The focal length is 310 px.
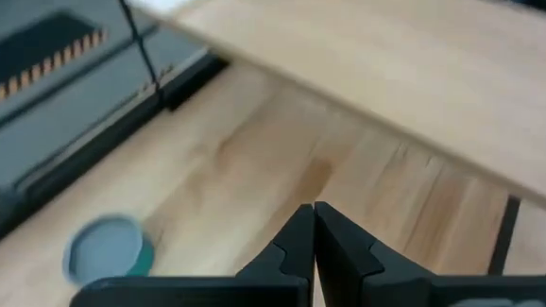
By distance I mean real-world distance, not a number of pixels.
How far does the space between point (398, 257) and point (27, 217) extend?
1.271ft

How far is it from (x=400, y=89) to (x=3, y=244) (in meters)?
0.396

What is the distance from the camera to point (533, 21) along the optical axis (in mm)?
268

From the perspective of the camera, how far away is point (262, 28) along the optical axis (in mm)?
256

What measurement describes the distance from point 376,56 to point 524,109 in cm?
11.0

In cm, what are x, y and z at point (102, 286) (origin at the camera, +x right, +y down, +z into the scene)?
(-2.0, 1.6, 3.6)

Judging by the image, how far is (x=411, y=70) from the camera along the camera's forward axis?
22.8 centimetres

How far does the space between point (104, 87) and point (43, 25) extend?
2.409 feet

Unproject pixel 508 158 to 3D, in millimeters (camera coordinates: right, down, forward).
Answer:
(147, 3, 184)

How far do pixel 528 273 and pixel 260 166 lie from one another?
0.307 metres

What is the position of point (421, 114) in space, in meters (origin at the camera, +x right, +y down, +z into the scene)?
(0.100, -0.026, 0.203)

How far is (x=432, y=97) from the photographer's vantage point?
0.696ft

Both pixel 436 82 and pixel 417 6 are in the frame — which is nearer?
pixel 436 82

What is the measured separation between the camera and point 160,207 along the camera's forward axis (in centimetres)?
33.1

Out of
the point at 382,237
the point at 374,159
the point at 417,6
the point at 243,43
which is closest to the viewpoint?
the point at 243,43

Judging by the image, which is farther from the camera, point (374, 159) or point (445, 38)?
point (374, 159)

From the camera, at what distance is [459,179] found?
0.352 meters

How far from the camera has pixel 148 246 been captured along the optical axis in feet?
0.962

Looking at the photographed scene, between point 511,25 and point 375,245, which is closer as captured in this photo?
point 375,245

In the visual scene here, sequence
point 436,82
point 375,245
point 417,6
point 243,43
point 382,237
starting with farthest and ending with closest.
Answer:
point 382,237, point 417,6, point 243,43, point 436,82, point 375,245

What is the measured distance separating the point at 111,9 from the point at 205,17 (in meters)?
2.137

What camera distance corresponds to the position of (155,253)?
0.987ft

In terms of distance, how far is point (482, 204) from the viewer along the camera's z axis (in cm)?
33.3
